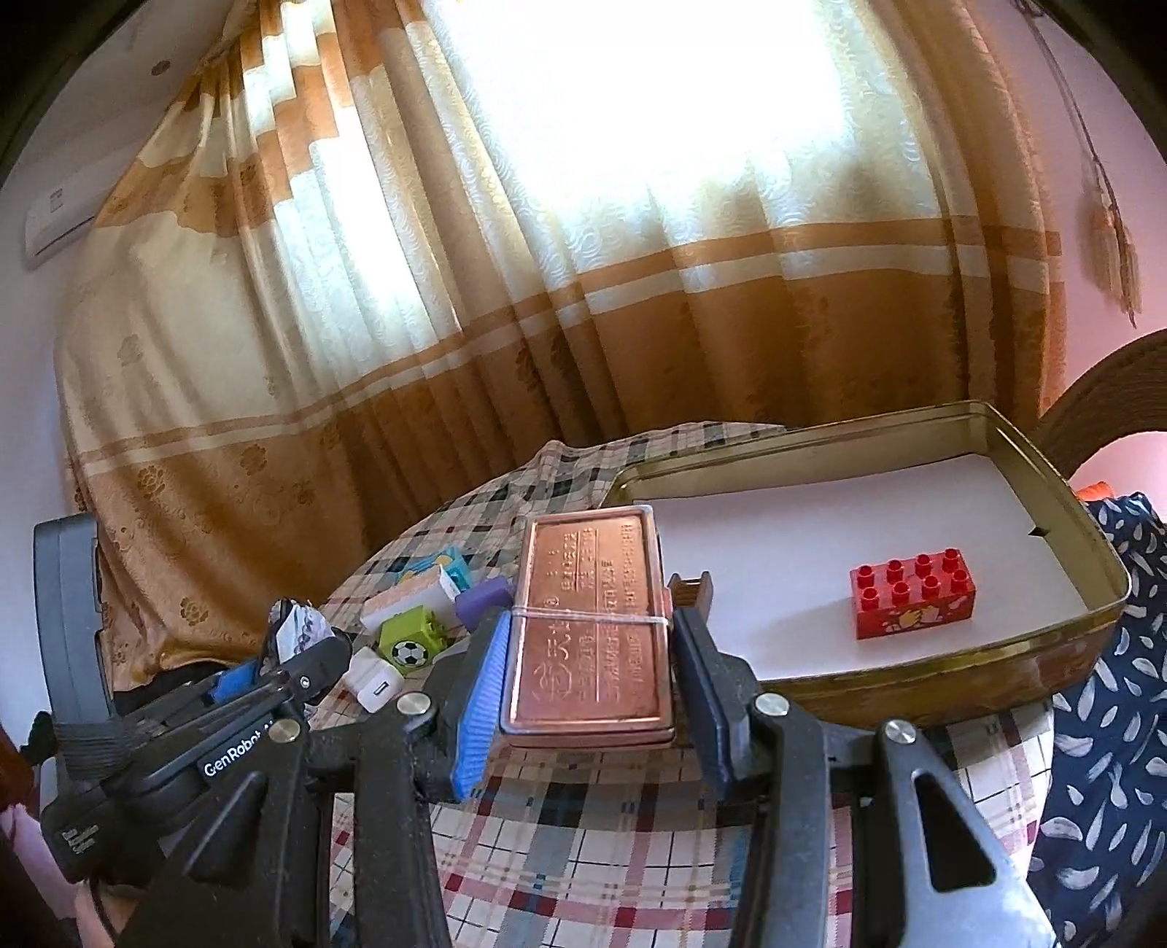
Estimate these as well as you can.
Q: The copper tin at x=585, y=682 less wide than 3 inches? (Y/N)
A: Y.
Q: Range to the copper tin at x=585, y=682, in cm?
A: 10.2 centimetres.
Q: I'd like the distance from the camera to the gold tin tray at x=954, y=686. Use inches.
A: 4.5 inches.
